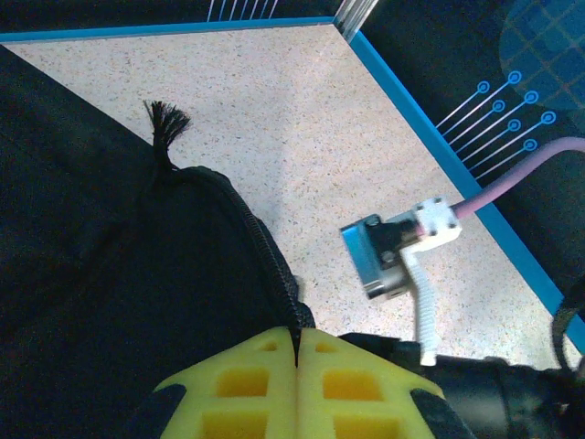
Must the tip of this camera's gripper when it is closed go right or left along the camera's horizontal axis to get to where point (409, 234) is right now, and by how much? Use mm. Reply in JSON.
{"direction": "right", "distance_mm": 54}

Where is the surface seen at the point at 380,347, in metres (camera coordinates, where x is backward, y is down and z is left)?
(-0.147, 0.054, -0.037)

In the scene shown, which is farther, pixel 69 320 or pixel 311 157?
pixel 311 157

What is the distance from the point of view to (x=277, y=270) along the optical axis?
103 millimetres

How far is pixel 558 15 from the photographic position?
44.6 cm

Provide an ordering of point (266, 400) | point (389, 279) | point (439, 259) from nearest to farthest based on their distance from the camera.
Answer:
point (266, 400), point (389, 279), point (439, 259)

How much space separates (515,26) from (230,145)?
1.391 feet

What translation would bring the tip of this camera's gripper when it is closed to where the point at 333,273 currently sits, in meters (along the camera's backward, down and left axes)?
(-0.285, 0.024, -0.042)

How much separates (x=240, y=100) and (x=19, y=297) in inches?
12.33

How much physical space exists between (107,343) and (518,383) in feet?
0.74

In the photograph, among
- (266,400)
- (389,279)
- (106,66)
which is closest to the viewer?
(266,400)

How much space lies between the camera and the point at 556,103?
0.48 meters

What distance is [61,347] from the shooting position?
0.696ft

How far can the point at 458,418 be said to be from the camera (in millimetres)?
56

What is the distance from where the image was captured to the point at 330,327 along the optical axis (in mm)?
348

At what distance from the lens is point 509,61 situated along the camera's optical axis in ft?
1.64

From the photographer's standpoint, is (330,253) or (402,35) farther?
(402,35)

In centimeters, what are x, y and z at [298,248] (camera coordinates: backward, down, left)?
(-37.3, 3.1, -0.6)

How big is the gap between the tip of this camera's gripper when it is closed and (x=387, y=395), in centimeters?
3.5

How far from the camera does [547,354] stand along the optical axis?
18.36 inches

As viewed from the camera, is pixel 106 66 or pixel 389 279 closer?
pixel 389 279

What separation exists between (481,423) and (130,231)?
0.23 m

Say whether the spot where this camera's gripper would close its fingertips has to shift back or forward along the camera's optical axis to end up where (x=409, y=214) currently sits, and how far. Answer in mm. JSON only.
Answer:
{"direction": "forward", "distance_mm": 80}

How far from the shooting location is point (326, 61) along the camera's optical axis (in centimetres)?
54.6

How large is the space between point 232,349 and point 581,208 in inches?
23.66

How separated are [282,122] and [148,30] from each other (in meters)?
0.19

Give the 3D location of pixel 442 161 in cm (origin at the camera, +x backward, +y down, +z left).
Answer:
(-56.9, -9.2, -24.1)
